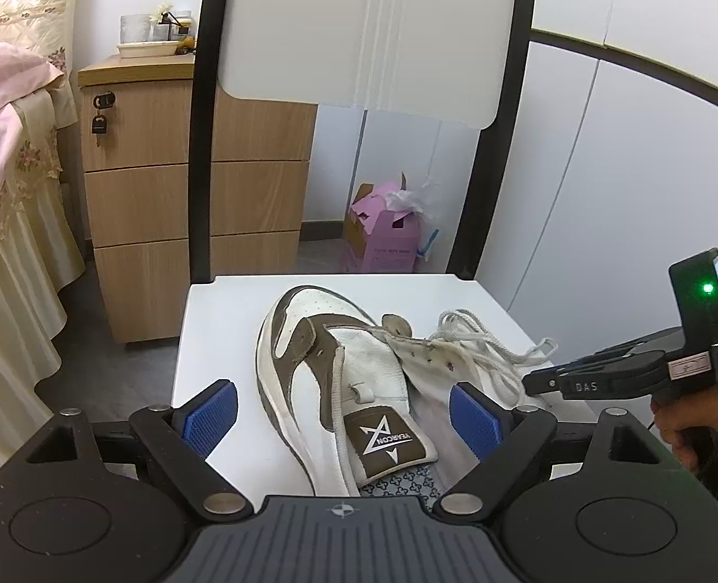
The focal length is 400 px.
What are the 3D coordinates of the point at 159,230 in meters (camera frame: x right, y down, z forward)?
(-0.350, -0.106, 0.640)

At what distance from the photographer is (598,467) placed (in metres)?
0.063

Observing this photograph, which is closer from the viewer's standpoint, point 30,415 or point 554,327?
point 30,415

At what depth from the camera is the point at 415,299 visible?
16.96 inches

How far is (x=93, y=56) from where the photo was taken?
0.700 metres

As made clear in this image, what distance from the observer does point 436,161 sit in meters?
0.872

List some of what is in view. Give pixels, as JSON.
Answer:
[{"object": "shoe", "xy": [325, 371]}]

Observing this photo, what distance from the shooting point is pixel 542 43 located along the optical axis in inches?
21.60

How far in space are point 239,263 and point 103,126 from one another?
36.9 cm

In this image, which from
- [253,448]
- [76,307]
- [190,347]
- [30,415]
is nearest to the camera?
[253,448]

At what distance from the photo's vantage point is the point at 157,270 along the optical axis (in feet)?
2.234

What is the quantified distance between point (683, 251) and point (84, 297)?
123.2cm

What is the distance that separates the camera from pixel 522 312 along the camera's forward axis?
0.700 metres

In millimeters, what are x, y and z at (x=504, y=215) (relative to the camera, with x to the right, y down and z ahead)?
(274, -143, 716)

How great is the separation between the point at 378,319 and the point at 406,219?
543mm

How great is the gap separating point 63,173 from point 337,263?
824 mm

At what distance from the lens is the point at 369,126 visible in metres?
1.133

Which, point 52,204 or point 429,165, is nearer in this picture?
point 52,204
